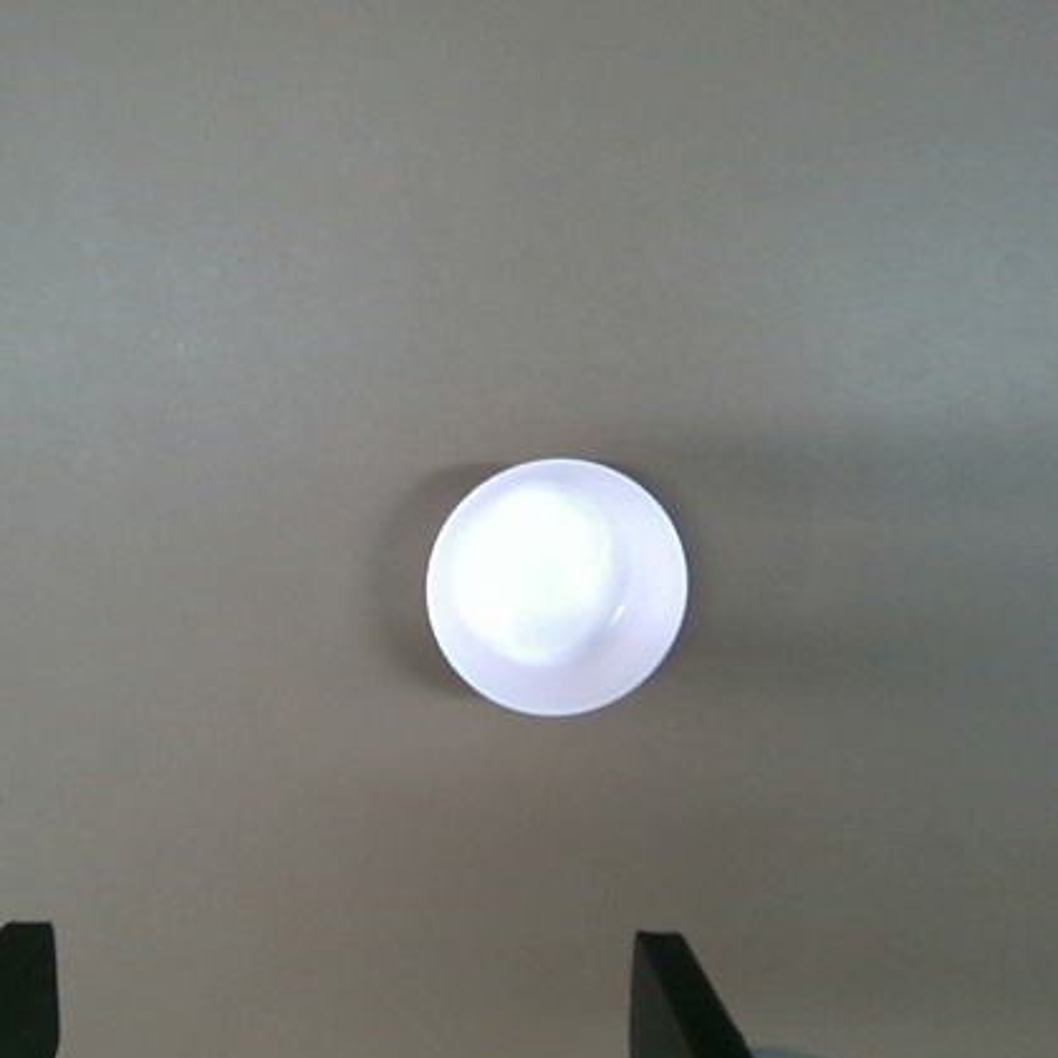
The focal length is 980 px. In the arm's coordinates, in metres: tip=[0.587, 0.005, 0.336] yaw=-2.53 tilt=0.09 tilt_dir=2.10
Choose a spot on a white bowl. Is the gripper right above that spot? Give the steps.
White bowl: at (559, 582)
Where the gripper would land: (391, 619)
Offset right in the image ≈ 0.084 m
Offset up in the image ≈ 0.018 m
Image right, in the arm's axes = (cos(yaw), sin(yaw)) = (cos(-2.53), sin(-2.53)) = (-0.819, -0.574)
Image up, in the arm's axes = (-sin(yaw), cos(yaw)) = (0.574, -0.819)
Move = offset right × image right + offset up × image up = 0.084 × (-0.819, -0.574) + 0.018 × (0.574, -0.819) = (-0.058, -0.063) m
Goal = tip + move = (0.587, 0.005) + (-0.058, -0.063) = (0.529, -0.058) m
Distance to move = √((-0.058)² + (-0.063)²) = 0.086 m
Lined up (within 0.02 m)? 0.086 ≥ 0.02, so no
